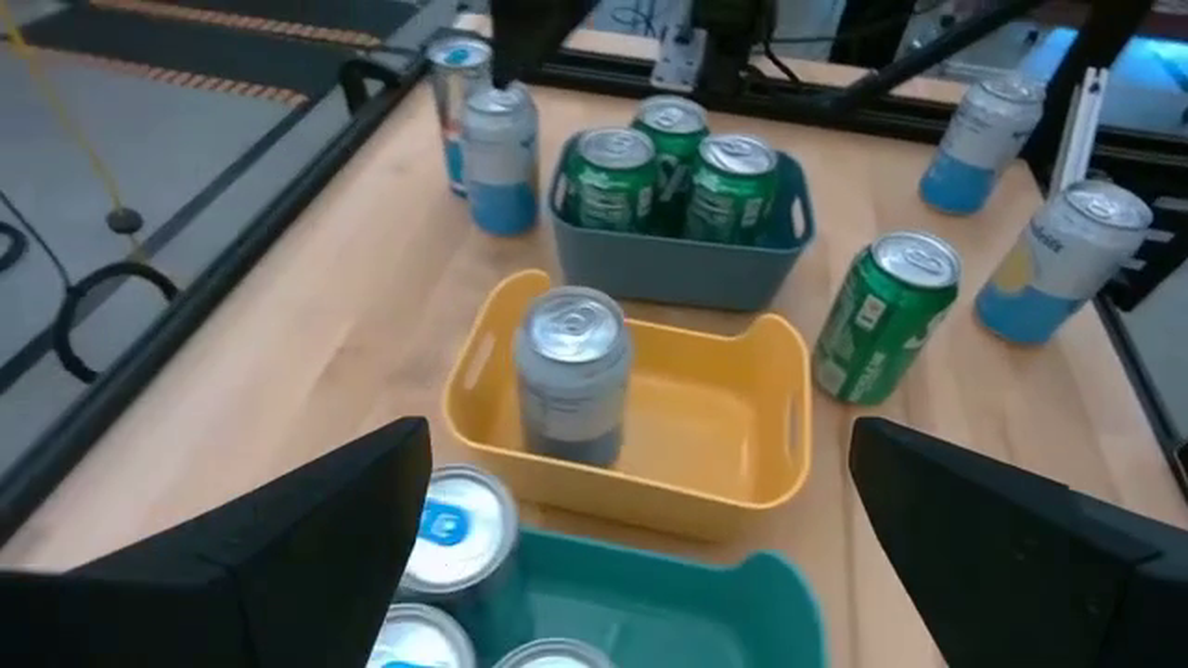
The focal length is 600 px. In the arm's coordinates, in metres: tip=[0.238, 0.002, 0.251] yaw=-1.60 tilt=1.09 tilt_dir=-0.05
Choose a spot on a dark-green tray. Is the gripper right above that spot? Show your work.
Dark-green tray: at (697, 613)
Spot straight below the gripper: below the picture
Error right in the picture: about 0.056 m
Error up in the picture: about 0.055 m
Picture right, in the arm's axes = (cos(yaw), sin(yaw)) = (cos(-1.60), sin(-1.60)) = (-0.029, -1.000)
Picture up, in the arm's axes = (-sin(yaw), cos(yaw)) = (1.000, -0.029)
Move = error right * picture right + error up * picture up = 0.056 * (-0.029, -1.000) + 0.055 * (1.000, -0.029) = (0.053, -0.058) m
Goal = tip + move = (0.238, 0.002) + (0.053, -0.058) = (0.291, -0.056) m
Distance to move = sqrt(0.053^2 + (-0.058)^2) = 0.079 m
Lined up (within 0.02 m)? 0.079 >= 0.02, so no
